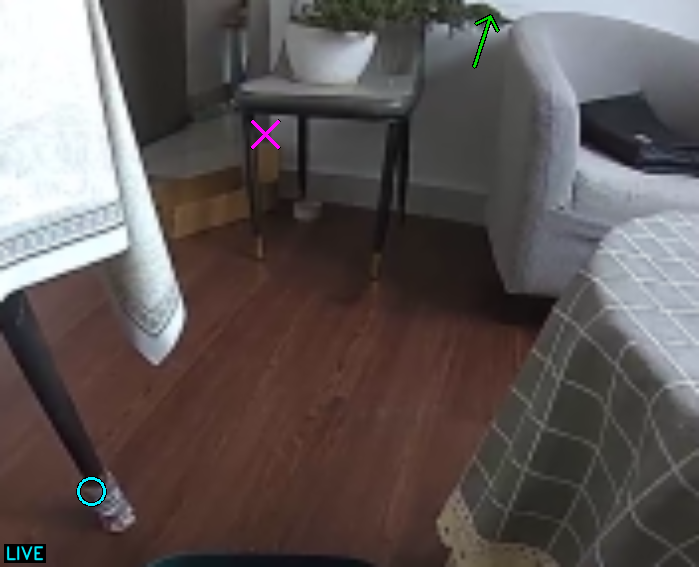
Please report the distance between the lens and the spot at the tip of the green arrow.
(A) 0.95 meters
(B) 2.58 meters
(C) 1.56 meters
(C) 1.56 meters
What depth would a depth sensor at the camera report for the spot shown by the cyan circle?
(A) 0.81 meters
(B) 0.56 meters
(A) 0.81 meters
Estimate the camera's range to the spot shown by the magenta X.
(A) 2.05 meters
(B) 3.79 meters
(A) 2.05 meters
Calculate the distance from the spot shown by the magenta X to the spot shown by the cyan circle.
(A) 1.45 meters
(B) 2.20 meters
(A) 1.45 meters
